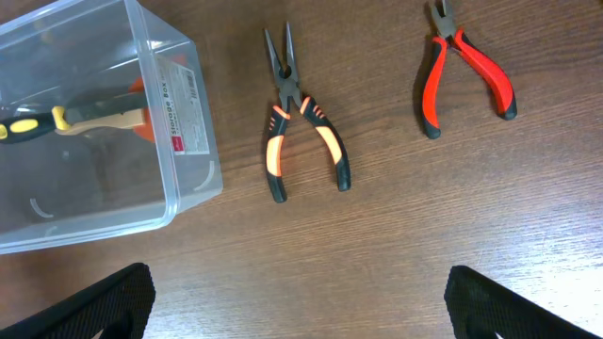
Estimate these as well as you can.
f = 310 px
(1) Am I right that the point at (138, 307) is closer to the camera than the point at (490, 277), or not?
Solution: Yes
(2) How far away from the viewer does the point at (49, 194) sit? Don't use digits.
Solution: Thirty-nine centimetres
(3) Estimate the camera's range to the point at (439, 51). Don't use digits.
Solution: Twenty-five centimetres
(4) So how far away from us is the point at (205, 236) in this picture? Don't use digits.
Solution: Thirty-three centimetres
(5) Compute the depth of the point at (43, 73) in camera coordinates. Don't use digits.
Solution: Thirty centimetres
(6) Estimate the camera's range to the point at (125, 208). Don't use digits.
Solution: Thirty-five centimetres
